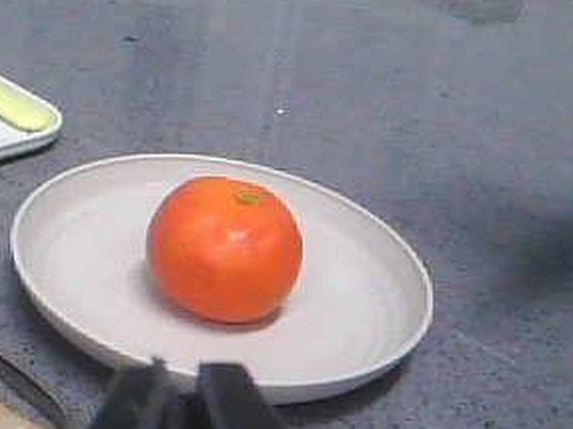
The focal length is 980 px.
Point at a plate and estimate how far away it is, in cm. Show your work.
Location: (353, 315)
Edges: (11, 245), (431, 309)
Apparent span = sqrt((431 - 11)^2 + (309 - 245)^2) = 425 px
Real span: about 19.4 cm
Distance = focal length * real span / apparent span = 980 * 19.4 / 425 = 44.7 cm
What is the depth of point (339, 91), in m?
0.758
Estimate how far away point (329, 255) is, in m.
0.512
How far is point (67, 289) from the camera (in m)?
0.452
